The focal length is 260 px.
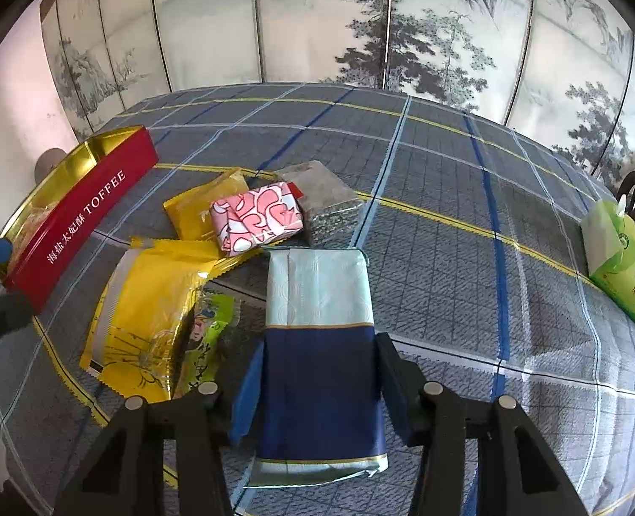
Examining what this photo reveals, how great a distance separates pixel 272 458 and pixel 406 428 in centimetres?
5.1

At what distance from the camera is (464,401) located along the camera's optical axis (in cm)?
6.2

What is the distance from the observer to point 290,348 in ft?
0.34

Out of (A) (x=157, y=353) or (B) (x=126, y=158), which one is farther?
(B) (x=126, y=158)

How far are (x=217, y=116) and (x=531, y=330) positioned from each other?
0.44 metres

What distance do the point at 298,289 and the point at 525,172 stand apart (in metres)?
0.33

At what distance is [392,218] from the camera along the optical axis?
180 millimetres

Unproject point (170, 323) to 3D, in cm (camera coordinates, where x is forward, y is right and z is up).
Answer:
(11.1, -7.3, -3.1)

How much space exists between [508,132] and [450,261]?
1.298 ft

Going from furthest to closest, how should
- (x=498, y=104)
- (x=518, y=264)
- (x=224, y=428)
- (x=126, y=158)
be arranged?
(x=498, y=104), (x=126, y=158), (x=518, y=264), (x=224, y=428)

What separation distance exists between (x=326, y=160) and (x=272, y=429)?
21.5 cm

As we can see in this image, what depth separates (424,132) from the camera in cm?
28.3

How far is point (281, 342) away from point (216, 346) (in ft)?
0.10

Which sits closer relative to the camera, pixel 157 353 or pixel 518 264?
pixel 157 353

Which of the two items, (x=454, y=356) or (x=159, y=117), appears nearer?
(x=454, y=356)

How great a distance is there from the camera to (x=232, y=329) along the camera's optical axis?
4.50 inches

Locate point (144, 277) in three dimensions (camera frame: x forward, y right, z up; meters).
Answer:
(0.120, -0.095, -0.010)

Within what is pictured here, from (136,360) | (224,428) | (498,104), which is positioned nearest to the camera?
(224,428)

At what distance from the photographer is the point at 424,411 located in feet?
0.21

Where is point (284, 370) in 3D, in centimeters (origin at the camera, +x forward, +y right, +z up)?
(9.8, -1.3, -4.6)

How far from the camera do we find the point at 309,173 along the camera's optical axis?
0.17 m

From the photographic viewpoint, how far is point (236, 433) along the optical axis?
0.06m

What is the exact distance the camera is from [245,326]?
0.13 m
